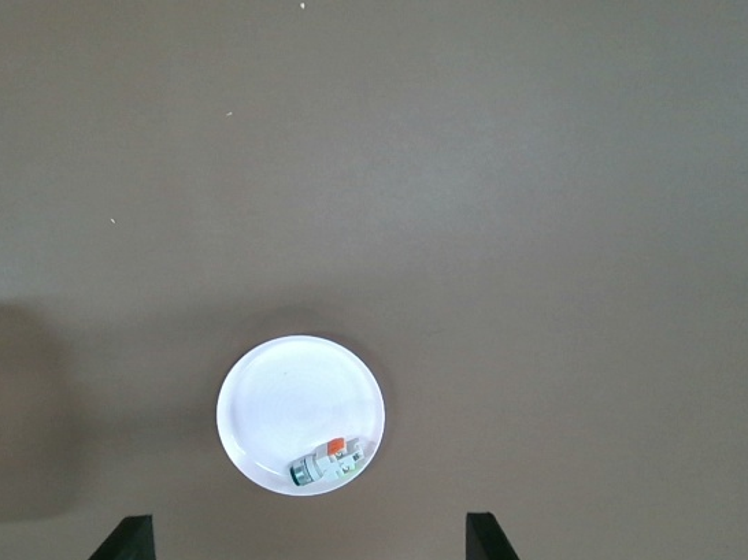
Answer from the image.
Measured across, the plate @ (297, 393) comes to 0.18 metres.
